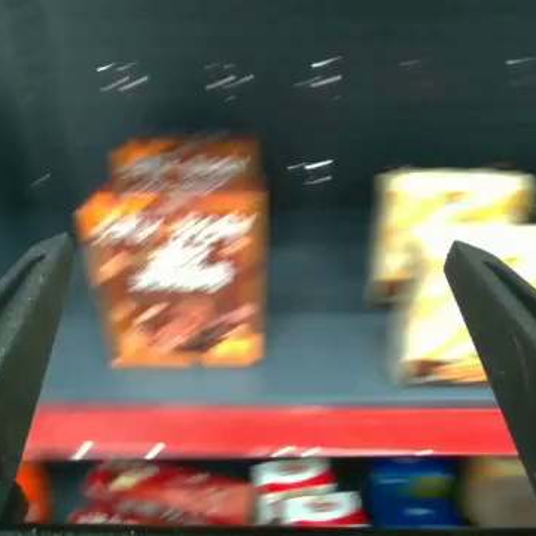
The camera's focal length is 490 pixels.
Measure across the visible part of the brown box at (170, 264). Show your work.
Actual span ≈ 22.4 cm
Opposite edges: (170, 139), (170, 365)
Span in the image = 365 − 139 = 226 px
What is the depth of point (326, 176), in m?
0.600
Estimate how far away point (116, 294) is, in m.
0.426
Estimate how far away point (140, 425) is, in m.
0.422
